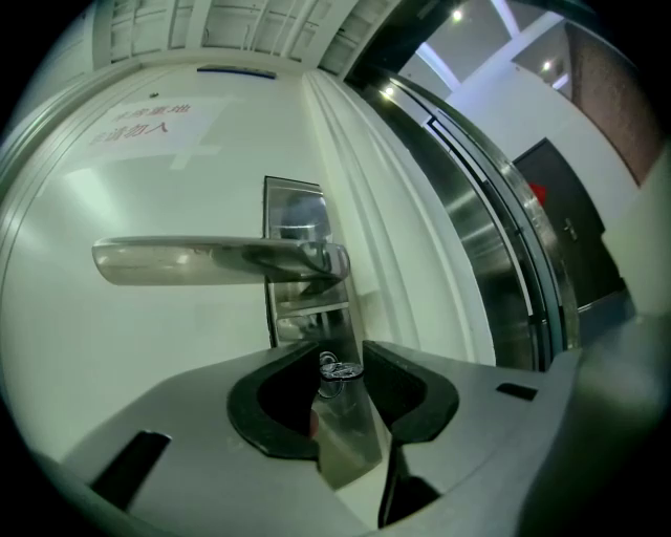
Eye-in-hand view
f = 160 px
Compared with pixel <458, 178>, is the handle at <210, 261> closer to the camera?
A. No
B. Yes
B.
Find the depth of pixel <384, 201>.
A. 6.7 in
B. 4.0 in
A.
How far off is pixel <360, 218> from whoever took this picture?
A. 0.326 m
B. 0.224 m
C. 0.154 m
C.
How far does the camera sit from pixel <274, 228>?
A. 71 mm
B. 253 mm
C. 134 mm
C.
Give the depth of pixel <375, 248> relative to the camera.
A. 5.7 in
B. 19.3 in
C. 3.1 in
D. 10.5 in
A.
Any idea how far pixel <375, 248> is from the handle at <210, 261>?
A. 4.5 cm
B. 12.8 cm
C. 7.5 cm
B.
